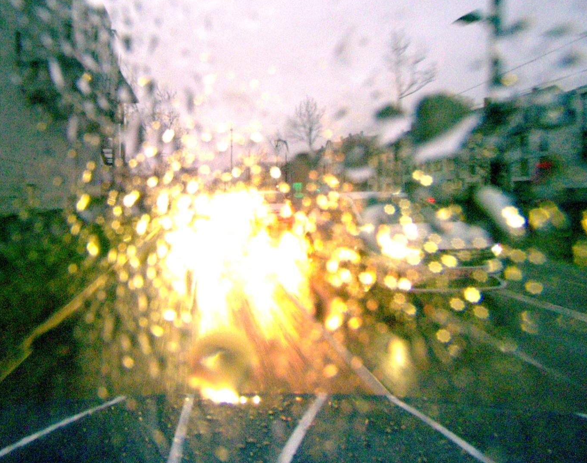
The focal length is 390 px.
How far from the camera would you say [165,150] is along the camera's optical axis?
27564 millimetres

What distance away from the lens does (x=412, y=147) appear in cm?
8137

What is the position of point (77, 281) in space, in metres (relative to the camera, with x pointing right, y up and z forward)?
(-3.68, -0.89, 6.08)

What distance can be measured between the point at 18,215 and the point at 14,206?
868 millimetres

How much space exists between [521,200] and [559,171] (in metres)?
11.2

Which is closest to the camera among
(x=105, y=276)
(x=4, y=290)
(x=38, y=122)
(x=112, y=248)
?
(x=4, y=290)

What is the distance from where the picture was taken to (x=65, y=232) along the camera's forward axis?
14107 mm

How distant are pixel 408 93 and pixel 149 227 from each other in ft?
40.5

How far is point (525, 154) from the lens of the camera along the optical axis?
47.2 metres

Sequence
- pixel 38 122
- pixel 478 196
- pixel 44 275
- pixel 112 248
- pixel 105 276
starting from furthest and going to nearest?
pixel 478 196
pixel 38 122
pixel 112 248
pixel 105 276
pixel 44 275

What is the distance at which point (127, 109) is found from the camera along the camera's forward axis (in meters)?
15.2

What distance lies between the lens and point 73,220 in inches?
775

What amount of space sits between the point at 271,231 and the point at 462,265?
12.3 m

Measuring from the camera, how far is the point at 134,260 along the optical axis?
944 cm

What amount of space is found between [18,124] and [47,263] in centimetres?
2084

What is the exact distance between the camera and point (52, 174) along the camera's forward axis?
27102 millimetres

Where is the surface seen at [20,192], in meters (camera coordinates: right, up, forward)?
(-17.71, 2.39, 21.94)

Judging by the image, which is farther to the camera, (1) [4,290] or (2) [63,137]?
(2) [63,137]

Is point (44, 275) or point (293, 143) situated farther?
point (293, 143)

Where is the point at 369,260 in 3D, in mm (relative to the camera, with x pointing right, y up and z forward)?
(1050, -414, 6488)

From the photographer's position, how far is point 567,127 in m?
51.2

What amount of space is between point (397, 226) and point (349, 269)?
0.98 metres

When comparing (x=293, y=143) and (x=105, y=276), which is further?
(x=293, y=143)
